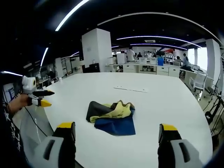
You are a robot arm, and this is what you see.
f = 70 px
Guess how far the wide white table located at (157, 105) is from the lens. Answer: 14.5 in.
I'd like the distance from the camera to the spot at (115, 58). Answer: 103.8 in.
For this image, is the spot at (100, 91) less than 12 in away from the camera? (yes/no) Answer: No.
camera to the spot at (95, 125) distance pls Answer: 11.2 in.
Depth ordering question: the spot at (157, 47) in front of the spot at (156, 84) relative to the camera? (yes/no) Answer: No.
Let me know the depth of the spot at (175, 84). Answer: 23.4 in.
